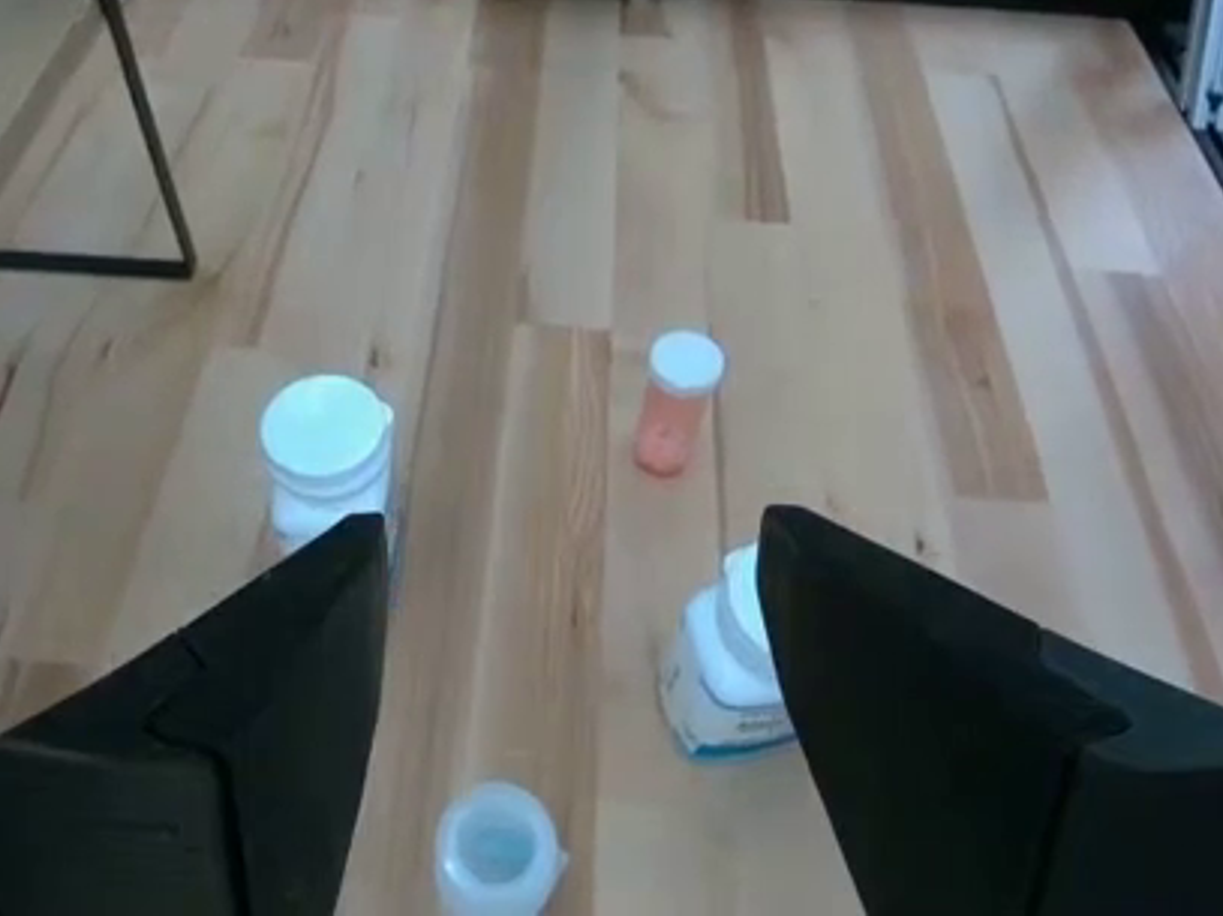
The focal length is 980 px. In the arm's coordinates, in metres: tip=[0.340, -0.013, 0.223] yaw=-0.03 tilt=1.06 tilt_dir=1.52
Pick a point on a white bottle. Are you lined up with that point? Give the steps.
White bottle: at (722, 704)
Going straight down, the gripper lands: below the picture
Offset right in the picture ~ 0.066 m
Offset up in the picture ~ 0.057 m
Picture right, in the arm's axes = (cos(yaw), sin(yaw)) = (cos(-0.03), sin(-0.03)) = (1.000, -0.030)
Picture up, in the arm's axes = (-sin(yaw), cos(yaw)) = (0.030, 1.000)
Move = offset right * picture right + offset up * picture up = 0.066 * (1.000, -0.030) + 0.057 * (0.030, 1.000) = (0.068, 0.055) m
Goal = tip + move = (0.340, -0.013) + (0.068, 0.055) = (0.408, 0.042) m
Distance to move = sqrt(0.068**2 + 0.055**2) = 0.087 m
Lined up (within 0.02 m)? 0.087 >= 0.02, so no
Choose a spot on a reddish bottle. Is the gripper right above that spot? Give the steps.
Reddish bottle: at (689, 358)
Going straight down, the gripper lands: below the picture
Offset right in the picture ~ 0.070 m
Offset up in the picture ~ 0.178 m
Picture right, in the arm's axes = (cos(yaw), sin(yaw)) = (cos(-0.03), sin(-0.03)) = (1.000, -0.030)
Picture up, in the arm's axes = (-sin(yaw), cos(yaw)) = (0.030, 1.000)
Move = offset right * picture right + offset up * picture up = 0.070 * (1.000, -0.030) + 0.178 * (0.030, 1.000) = (0.075, 0.176) m
Goal = tip + move = (0.340, -0.013) + (0.075, 0.176) = (0.415, 0.163) m
Distance to move = sqrt(0.075**2 + 0.176**2) = 0.191 m
Lined up (within 0.02 m)? 0.191 >= 0.02, so no
